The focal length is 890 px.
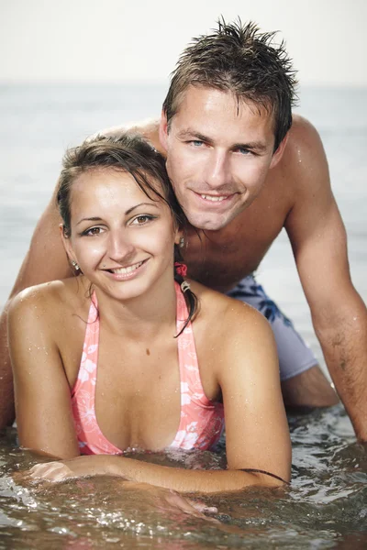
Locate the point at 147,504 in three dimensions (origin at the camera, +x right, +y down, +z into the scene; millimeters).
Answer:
(-100, 633, 2441)

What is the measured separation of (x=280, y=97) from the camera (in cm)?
288

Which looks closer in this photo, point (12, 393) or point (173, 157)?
point (173, 157)

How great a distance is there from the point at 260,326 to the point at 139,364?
451mm

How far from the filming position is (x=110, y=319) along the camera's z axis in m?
2.97

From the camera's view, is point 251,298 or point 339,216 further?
point 251,298

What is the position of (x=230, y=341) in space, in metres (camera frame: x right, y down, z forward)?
(0.15, 0.21, 2.86)

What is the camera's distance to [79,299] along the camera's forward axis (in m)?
3.02

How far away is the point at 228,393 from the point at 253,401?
0.10 meters

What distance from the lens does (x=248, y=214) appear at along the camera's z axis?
11.2 feet

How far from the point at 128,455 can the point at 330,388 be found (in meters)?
1.51

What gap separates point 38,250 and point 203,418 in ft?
2.93

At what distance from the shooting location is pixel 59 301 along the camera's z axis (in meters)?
2.96

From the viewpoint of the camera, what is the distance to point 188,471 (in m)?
2.63

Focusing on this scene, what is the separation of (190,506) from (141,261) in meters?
0.76

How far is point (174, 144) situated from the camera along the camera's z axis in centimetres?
292

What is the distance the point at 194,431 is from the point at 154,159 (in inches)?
37.3

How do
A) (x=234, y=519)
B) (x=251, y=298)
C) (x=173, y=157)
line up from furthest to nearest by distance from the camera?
1. (x=251, y=298)
2. (x=173, y=157)
3. (x=234, y=519)

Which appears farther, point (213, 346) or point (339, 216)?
point (339, 216)

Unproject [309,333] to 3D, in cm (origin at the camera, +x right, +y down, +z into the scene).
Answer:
(75, 35, 525)

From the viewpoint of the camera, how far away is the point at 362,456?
335 centimetres

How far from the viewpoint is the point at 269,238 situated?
356 centimetres

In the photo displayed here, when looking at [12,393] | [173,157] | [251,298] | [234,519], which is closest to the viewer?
[234,519]
